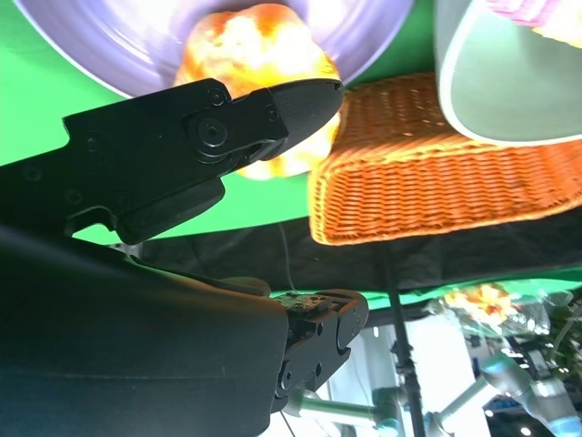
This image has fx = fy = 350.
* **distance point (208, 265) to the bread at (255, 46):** 697 mm
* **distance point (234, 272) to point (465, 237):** 570 mm
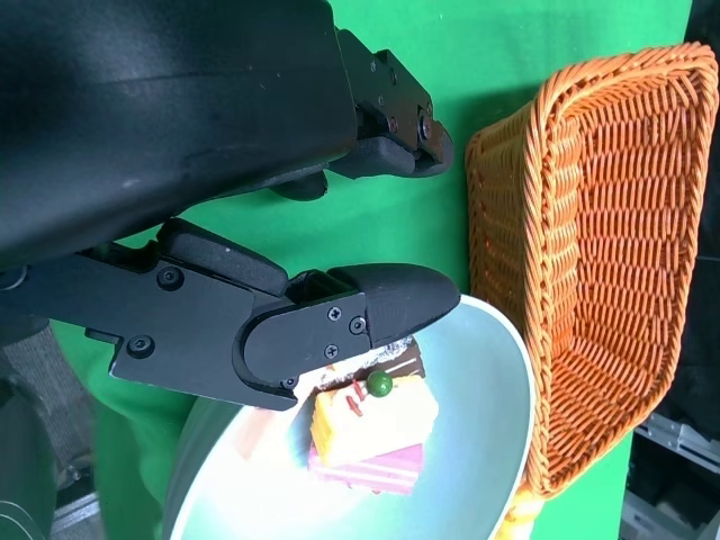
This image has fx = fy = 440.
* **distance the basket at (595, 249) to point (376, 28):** 262 mm
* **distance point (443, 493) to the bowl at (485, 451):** 37 mm
